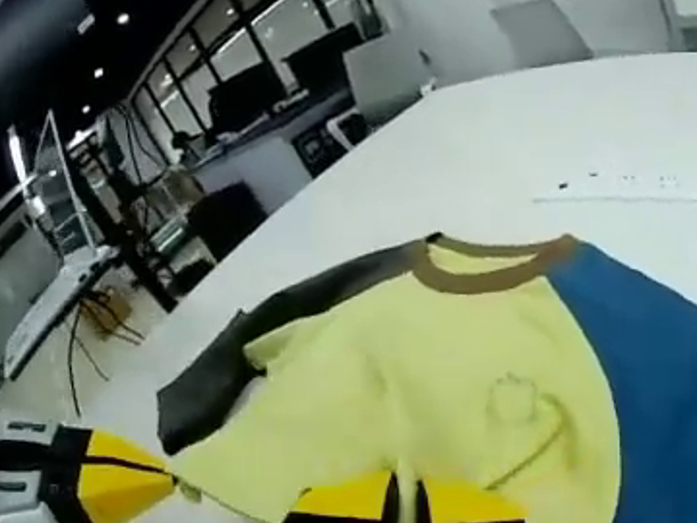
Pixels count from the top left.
1. is the spot at (163, 262) further away than 8.2 meters from cam
Return a boolean.
false
2. Which lies at the greater depth: the spot at (461, 245) or the spot at (423, 194)?
the spot at (423, 194)
3. Give me the range from the camera to the spot at (374, 80). [meters]
about 2.1 meters
4. Which one is closer up, the spot at (583, 386) or the spot at (599, 26)?
the spot at (583, 386)
5. Could you tell me how far apart the spot at (374, 80) and the spot at (304, 183) really are, in meters?
about 0.7 meters
6. Next, the distance between the spot at (583, 386) and the spot at (163, 262). [meters]
about 4.1 meters
7. How far is the spot at (304, 183) from where the picture was taken, in meters?
about 2.1 meters
